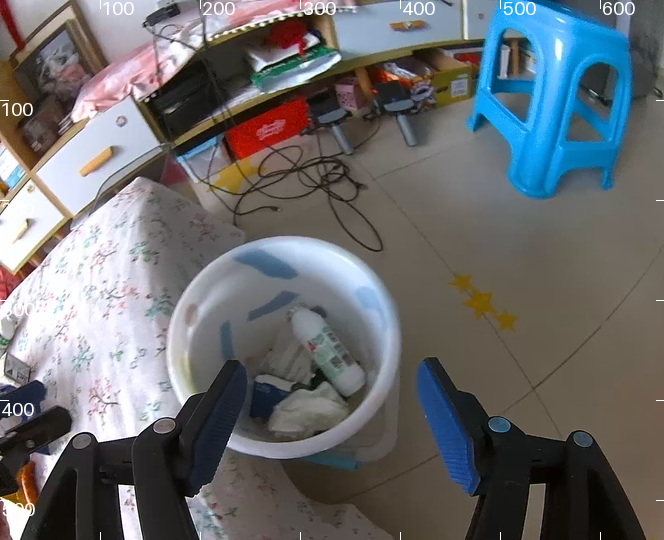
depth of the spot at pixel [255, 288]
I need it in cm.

29.1 cm

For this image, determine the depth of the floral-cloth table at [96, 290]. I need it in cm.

28.0 cm

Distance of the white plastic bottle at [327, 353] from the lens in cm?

30.4 cm

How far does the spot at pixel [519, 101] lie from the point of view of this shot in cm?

73.3 cm

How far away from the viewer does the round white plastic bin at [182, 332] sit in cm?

22.3 cm

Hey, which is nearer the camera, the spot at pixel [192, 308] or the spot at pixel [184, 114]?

the spot at pixel [192, 308]

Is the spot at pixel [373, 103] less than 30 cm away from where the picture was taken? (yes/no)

no

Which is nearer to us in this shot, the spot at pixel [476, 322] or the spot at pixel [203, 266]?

the spot at pixel [203, 266]

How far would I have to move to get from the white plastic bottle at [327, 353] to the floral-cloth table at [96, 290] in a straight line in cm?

31.1 cm

